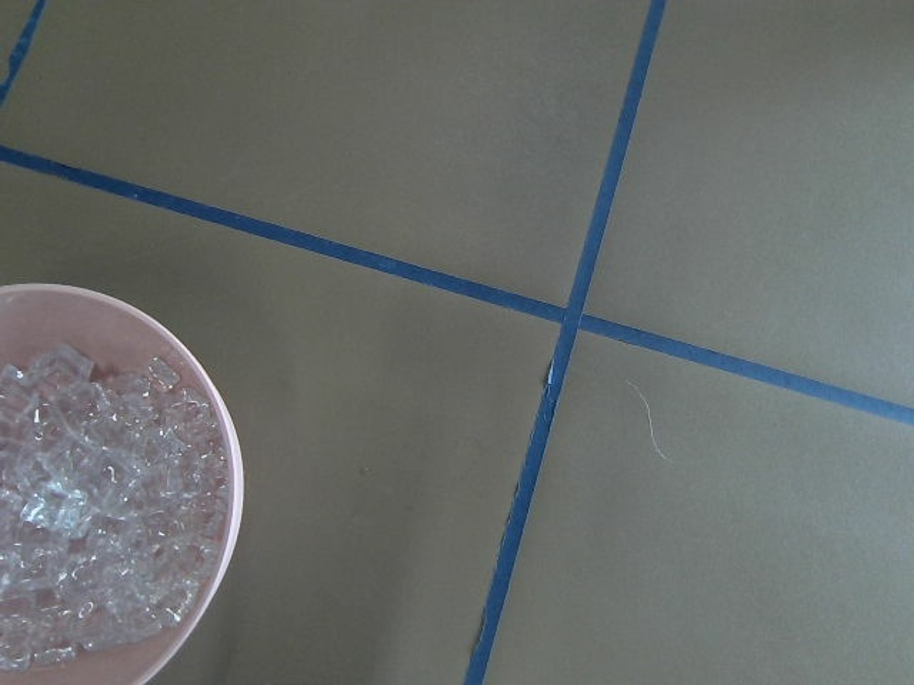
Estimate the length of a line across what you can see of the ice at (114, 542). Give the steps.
True span: about 14.0 cm
Opposite edges: (114, 376), (114, 645)
Span in the image = 645 - 376 = 269 px
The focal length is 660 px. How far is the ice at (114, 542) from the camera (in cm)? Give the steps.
Distance from the camera = focal length * true span / span in the image = 660 * 14.0 / 269 = 34.3 cm
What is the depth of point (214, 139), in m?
0.429
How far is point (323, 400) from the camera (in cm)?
39.9
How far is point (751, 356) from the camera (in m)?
0.409
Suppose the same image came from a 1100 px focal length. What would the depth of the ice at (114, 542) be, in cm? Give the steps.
Distance from the camera = focal length * true span / span in the image = 1100 * 14.0 / 269 = 57.2 cm
